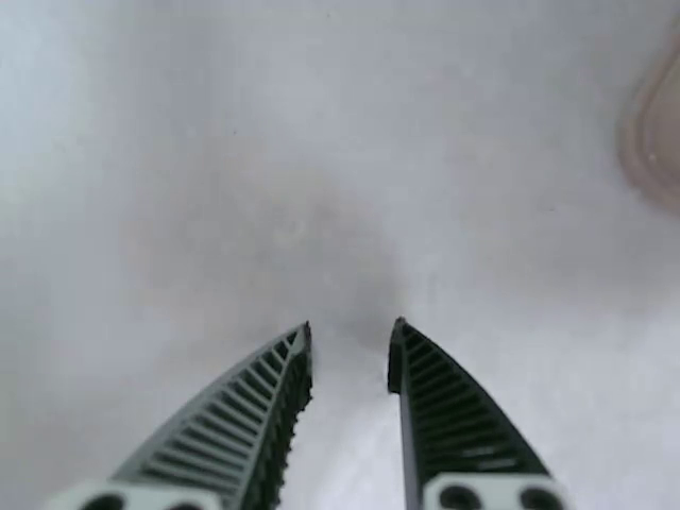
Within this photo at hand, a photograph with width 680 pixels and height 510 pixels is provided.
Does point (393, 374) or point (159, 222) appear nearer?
point (393, 374)

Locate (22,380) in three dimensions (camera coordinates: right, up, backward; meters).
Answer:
(-0.097, -0.038, -0.146)

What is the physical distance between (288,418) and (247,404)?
0.012m

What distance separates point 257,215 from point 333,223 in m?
0.022

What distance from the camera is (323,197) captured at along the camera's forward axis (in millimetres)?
135

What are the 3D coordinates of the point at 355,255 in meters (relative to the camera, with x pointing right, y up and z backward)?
(0.004, 0.000, -0.135)

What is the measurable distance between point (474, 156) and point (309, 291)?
0.193 feet

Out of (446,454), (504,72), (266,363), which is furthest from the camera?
(504,72)

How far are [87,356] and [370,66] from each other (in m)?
0.118

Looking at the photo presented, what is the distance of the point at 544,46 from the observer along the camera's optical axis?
5.01 inches

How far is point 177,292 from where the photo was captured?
14.1cm

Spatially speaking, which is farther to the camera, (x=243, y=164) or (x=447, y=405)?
(x=243, y=164)

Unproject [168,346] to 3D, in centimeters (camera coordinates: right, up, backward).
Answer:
(-5.0, -2.7, -14.2)

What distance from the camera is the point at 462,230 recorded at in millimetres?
131

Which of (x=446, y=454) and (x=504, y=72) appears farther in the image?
(x=504, y=72)

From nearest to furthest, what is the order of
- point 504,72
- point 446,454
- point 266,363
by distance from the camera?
point 446,454, point 266,363, point 504,72

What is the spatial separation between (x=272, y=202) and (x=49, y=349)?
0.081 m

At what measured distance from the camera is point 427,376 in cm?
10.3

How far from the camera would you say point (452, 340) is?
0.133 m

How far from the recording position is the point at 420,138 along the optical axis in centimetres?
13.2

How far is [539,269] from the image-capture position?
130mm

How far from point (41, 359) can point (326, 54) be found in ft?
0.404

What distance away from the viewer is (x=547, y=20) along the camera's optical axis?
127mm
